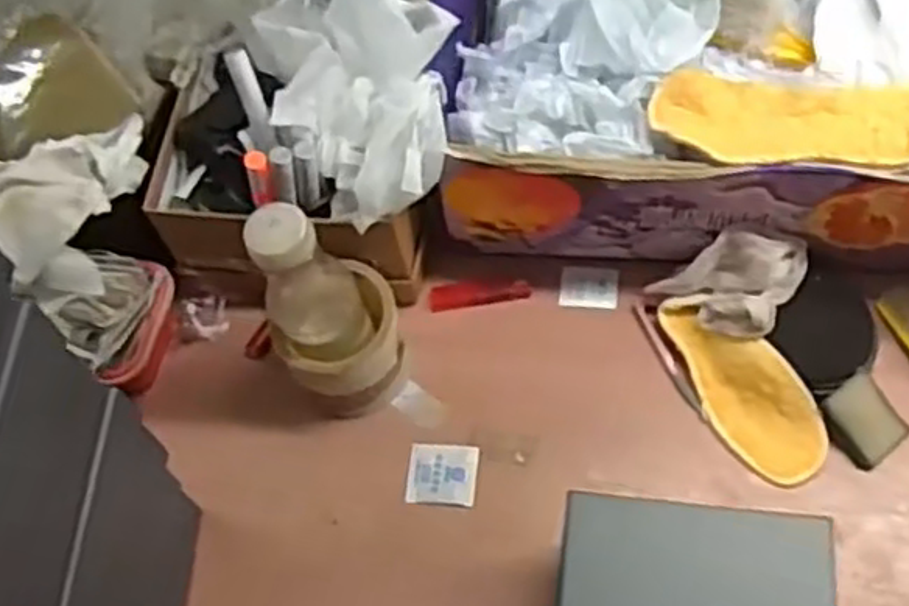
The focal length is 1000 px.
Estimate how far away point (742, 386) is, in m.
0.718
